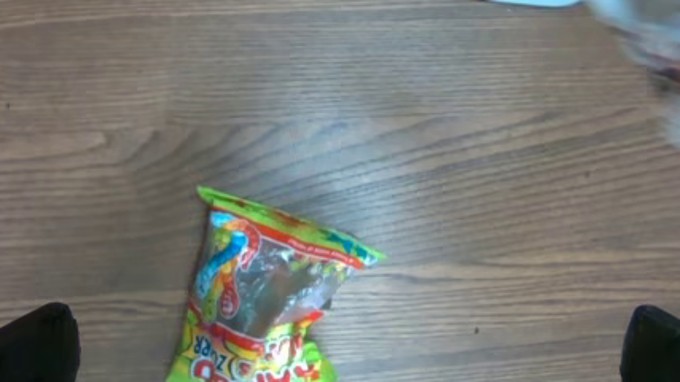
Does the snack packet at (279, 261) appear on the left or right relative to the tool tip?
left
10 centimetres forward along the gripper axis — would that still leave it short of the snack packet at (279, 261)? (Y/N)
Y
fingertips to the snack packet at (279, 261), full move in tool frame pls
left 4.5 centimetres; down 16.0 centimetres; forward 22.5 centimetres
